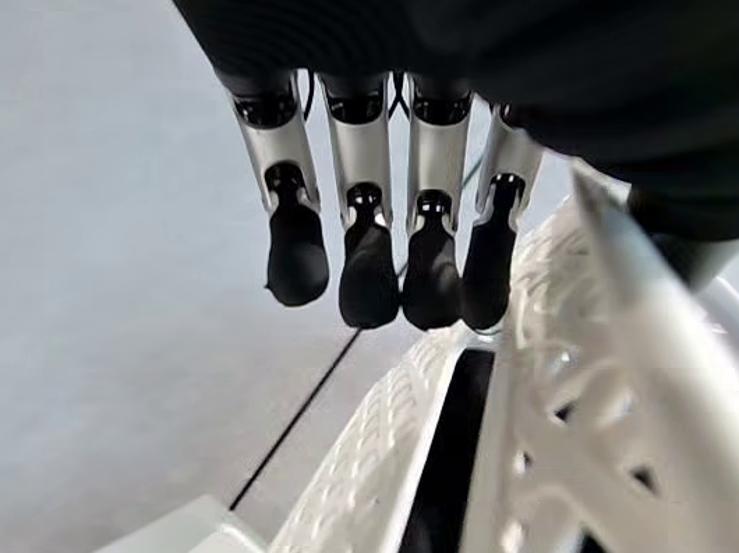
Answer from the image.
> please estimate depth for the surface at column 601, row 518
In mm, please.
84
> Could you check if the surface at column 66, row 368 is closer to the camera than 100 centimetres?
Yes.
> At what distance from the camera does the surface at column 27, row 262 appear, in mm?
495
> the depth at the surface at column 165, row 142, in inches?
21.0
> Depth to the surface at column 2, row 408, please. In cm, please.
45.3
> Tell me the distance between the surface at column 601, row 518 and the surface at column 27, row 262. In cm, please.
57.9
